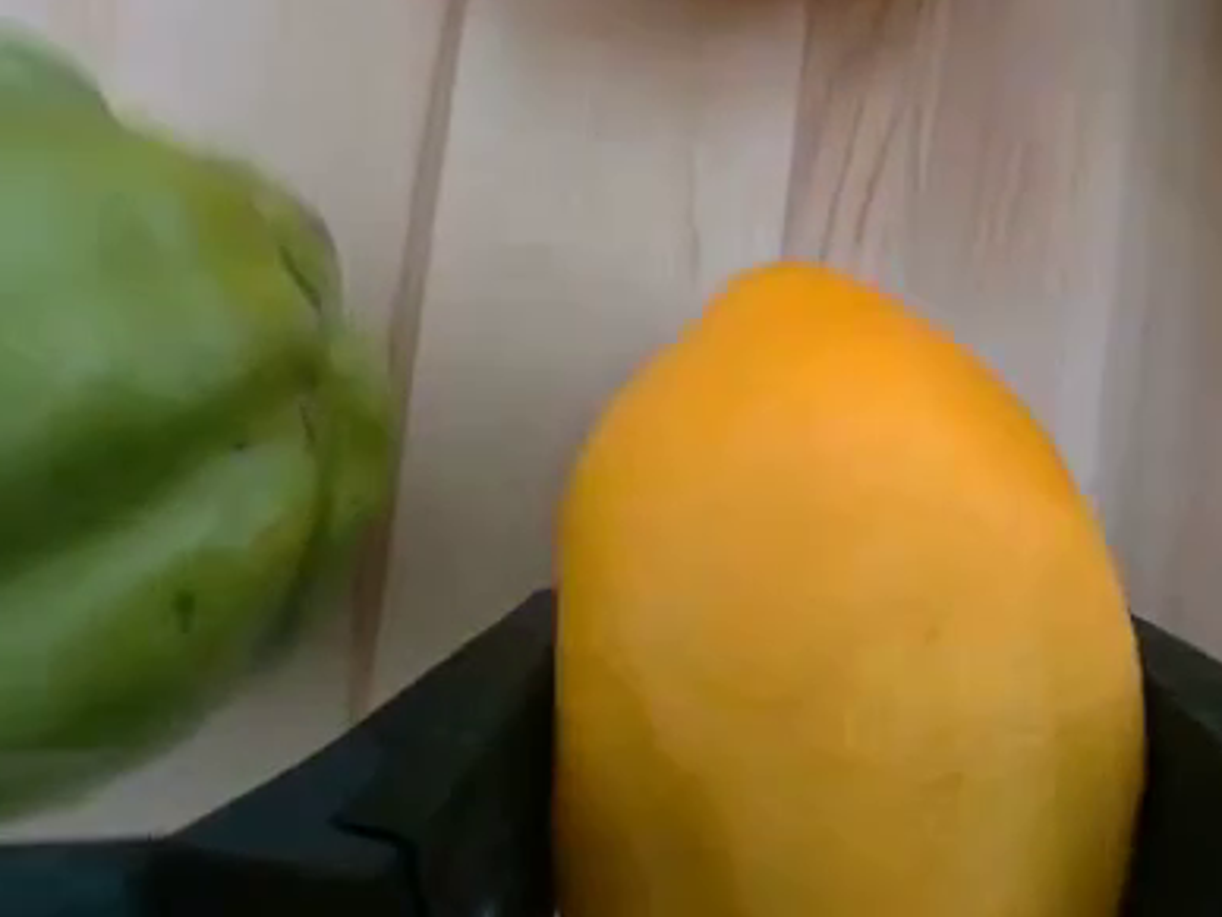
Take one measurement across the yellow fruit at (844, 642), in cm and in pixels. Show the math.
True span ≈ 4.6 cm
Endpoints: (559, 642), (1135, 642)
Apparent span = 1135 - 559 = 576 px
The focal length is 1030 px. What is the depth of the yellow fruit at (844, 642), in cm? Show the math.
Distance = focal length * true span / apparent span = 1030 * 4.6 / 576 = 8.2 cm
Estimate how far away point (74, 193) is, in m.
0.079
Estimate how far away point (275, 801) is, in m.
0.063
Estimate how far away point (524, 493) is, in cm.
13.1
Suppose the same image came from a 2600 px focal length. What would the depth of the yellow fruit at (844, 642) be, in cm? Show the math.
Distance = focal length * true span / apparent span = 2600 * 4.6 / 576 = 20.8 cm
